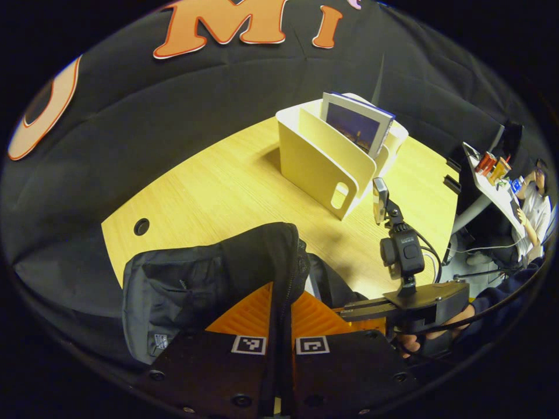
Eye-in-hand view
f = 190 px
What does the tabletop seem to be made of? Light wood or wood laminate
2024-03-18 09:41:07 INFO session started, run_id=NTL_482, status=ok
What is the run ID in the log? The run ID is NTL_482.
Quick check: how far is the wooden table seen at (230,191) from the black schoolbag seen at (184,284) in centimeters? Around 28.1cm.
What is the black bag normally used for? Carrying belongings
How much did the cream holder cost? Can't tell from the photo
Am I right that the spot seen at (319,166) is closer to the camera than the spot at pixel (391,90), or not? Yes.
